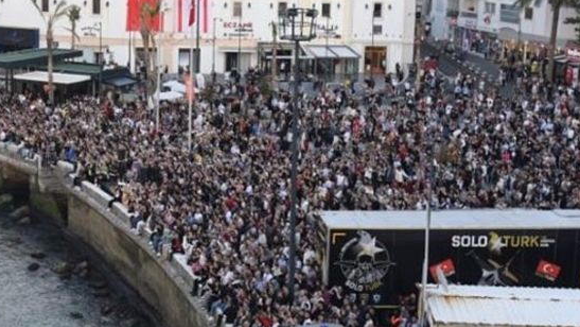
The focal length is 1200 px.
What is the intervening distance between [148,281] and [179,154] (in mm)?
8056

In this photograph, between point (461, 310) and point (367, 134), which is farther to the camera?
point (367, 134)

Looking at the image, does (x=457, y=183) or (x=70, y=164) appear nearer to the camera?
(x=457, y=183)

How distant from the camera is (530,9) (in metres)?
76.6

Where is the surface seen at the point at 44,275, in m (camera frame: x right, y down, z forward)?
(-8.78, 3.98, 42.57)

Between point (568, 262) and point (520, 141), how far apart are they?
14.6 metres

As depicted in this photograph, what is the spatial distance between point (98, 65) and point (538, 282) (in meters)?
40.2

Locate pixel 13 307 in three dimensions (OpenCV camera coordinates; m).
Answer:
(-9.07, 4.70, 39.00)

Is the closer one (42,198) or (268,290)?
(268,290)

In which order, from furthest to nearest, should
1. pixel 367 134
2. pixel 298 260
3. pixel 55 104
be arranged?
1. pixel 55 104
2. pixel 367 134
3. pixel 298 260

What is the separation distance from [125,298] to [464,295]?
54.7 ft

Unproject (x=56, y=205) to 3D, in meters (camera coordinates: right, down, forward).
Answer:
(-9.54, 1.71, 49.00)

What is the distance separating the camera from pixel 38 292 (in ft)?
133

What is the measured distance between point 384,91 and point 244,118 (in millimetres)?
12246

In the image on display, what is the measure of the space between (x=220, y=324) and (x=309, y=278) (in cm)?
242

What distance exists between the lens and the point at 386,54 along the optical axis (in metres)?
73.5

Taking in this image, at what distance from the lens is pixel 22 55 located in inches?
2579

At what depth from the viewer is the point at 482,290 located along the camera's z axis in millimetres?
25625

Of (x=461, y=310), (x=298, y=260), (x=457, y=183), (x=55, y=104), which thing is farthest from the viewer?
(x=55, y=104)

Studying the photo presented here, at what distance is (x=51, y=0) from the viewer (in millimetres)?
73734

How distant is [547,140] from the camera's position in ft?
144

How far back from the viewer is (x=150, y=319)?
3667cm

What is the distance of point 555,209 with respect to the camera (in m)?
33.3
